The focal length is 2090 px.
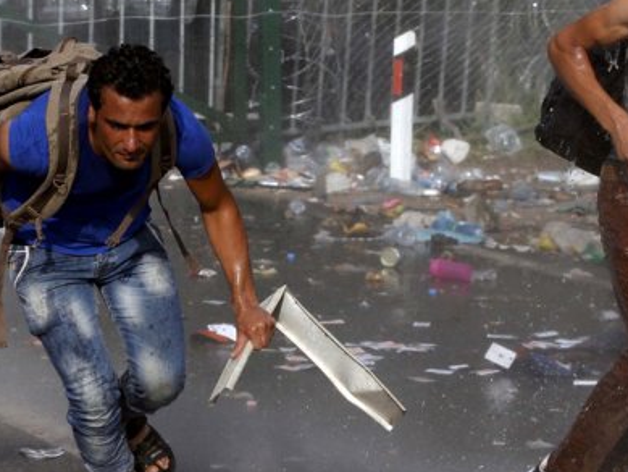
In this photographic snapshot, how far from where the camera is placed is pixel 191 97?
1354 cm

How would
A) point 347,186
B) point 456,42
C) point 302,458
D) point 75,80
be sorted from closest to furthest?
point 75,80 < point 302,458 < point 347,186 < point 456,42

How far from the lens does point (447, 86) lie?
15.0m

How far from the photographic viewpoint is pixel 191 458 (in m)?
6.54

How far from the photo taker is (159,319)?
5.52 metres

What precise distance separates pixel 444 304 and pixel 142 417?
366 cm

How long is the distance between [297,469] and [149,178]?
4.82 feet

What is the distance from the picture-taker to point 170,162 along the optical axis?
523cm

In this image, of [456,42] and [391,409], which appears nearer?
[391,409]

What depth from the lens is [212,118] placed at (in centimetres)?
1351

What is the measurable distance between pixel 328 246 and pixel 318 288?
117cm

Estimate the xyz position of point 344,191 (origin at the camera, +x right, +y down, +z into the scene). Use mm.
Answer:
(183, -266, 12557)

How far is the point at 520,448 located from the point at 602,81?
1683 mm

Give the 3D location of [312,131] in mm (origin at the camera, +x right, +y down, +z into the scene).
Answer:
(-11, -699, 14036)

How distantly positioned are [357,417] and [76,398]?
1.85 metres

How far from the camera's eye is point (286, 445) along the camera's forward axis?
22.1 feet

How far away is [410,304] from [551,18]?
20.2 ft

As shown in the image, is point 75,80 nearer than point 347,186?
Yes

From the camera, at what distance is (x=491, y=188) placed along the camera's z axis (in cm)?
1270

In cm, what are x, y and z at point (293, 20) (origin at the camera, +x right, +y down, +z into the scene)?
(-14, -143, 1389)

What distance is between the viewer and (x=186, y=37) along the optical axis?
13607 mm

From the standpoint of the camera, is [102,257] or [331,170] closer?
[102,257]

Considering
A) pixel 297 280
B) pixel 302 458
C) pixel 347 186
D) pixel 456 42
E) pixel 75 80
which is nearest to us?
pixel 75 80
